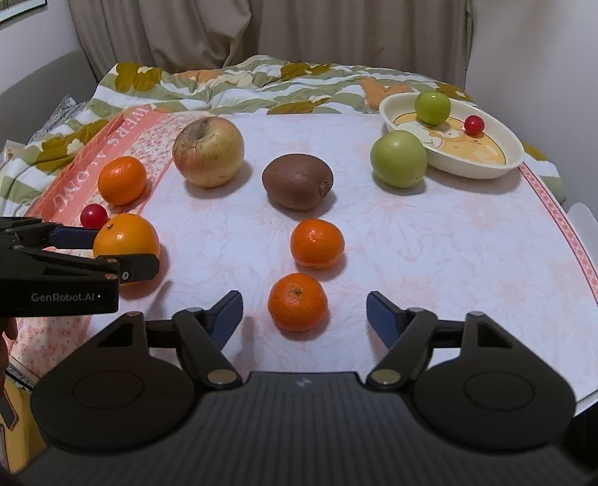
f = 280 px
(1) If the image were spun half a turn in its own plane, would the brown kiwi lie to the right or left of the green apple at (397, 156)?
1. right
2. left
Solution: 1.
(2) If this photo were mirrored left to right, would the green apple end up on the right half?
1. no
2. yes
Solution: 1.
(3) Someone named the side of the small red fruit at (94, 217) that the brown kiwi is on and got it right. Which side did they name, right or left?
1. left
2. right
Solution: 2.
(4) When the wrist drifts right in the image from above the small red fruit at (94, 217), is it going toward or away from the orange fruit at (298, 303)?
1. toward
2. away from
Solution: 1.
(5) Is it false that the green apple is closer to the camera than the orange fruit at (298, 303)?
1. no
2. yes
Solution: 2.
